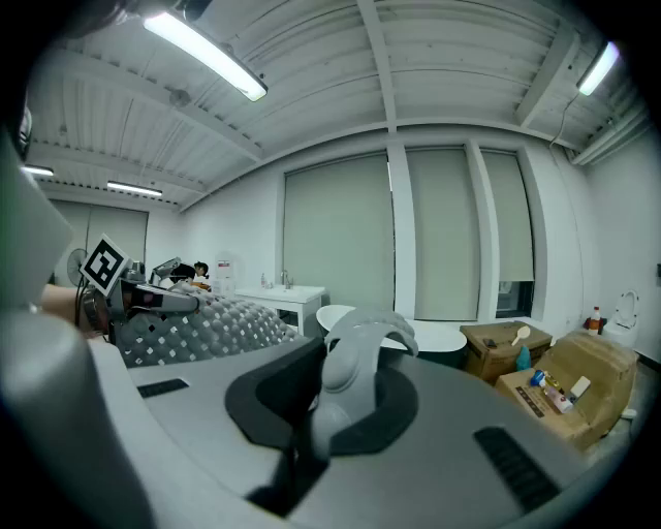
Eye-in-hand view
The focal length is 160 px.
Is the spot at (336, 189) more distant from the camera than 0.8 metres? Answer: yes
Give the 3D distance separating the spot at (281, 263) and the spot at (392, 232). (in metres) A rough figure will do. Tell me briefly. Answer: Around 1.5 metres, point to point.
How far off is the spot at (391, 147) from whoever took this picture in metres? A rough figure will do. Tell me briefly. Answer: Approximately 1.6 metres.
How far does the camera sit from the spot at (392, 232) in metres? A rough figure will do. Tell me briefly. Answer: Around 1.7 metres.
How much distance separates the camera from the spot at (402, 184) in metres? A rough figure will do. Answer in a sentence. Answer: That's 1.5 metres.
The spot at (440, 276) or the spot at (281, 263): which one is nearer the camera? Answer in a sentence. Answer: That would be the spot at (440, 276).
